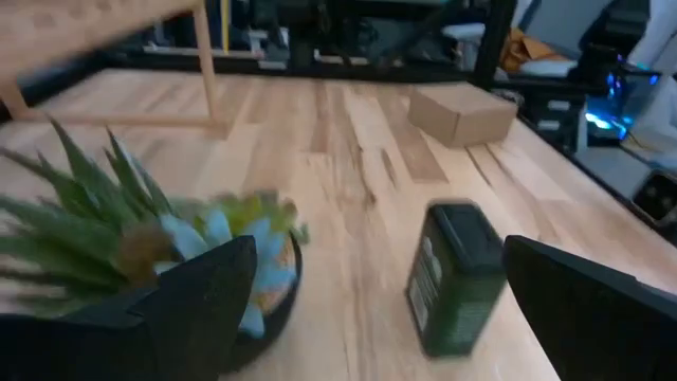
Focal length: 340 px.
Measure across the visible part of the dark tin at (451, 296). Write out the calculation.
True size ≈ 9.9 cm
Edges: (435, 357), (477, 205)
Size in pixels = √((477 − 435)² + (357 − 205)²) = 158 px
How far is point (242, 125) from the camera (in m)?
0.489
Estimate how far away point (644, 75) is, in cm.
187.3
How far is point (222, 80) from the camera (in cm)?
64.8
